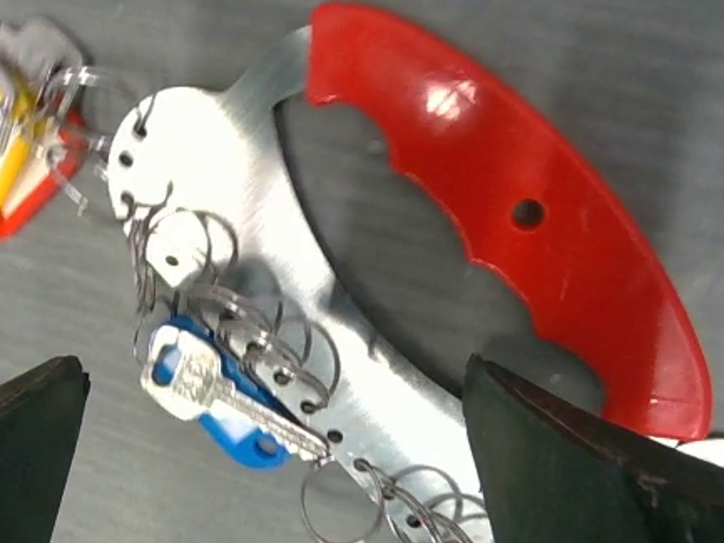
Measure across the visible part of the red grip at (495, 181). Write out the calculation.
Actual size ≈ 11.2 cm
Edges: (329, 3), (711, 413)
Size in the image = sqrt((711 - 329)^2 + (413 - 3)^2) = 560 px
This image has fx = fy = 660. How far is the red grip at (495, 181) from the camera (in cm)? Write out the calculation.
Distance from the camera = focal length * actual size / size in the image = 660 * 11.2 / 560 = 13.2 cm
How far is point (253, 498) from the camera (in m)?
0.183
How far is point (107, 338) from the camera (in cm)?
18.0
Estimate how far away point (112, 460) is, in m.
0.195
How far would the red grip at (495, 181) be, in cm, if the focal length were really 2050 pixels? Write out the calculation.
Distance from the camera = focal length * actual size / size in the image = 2050 * 11.2 / 560 = 41.0 cm
